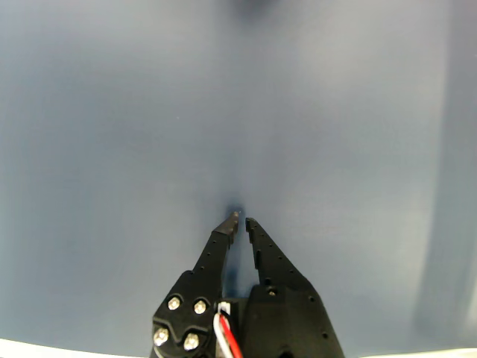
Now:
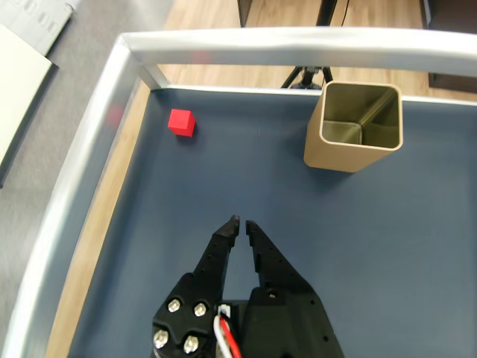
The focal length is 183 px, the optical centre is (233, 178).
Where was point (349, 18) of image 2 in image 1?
out of view
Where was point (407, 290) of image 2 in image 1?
[342, 157]
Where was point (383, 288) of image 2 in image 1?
[312, 158]
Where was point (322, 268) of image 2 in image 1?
[230, 144]
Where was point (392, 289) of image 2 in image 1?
[323, 158]
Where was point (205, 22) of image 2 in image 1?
out of view
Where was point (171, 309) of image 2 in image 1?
on the gripper
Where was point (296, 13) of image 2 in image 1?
out of view
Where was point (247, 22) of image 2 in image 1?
out of view
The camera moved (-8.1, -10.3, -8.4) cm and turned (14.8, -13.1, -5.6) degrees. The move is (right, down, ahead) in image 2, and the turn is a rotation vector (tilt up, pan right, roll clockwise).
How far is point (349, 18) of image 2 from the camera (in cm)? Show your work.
Match in image 1: out of view, so can't triangulate
Depth by eye ≈ 92.4 cm
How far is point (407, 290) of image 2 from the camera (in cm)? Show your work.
Match in image 1: (342, 157)
Lens distortion: small
Corrected for the turn = (342, 157) rotated by (-14.8, 13.1, 5.6) degrees = (410, 221)
Parallax in y = 221 − 290 = -69 px
Pixels from centre = 221 − 178 = 43 px
Depth = (focal length × move down − pixels from centre × move ahead) / parallax = (183 × (-10.3) − 43 × (-8.4)) / (-69) = (-1884.9 − (-361.2)) / (-69) = -1523.7 / (-69) = 22.1 cm
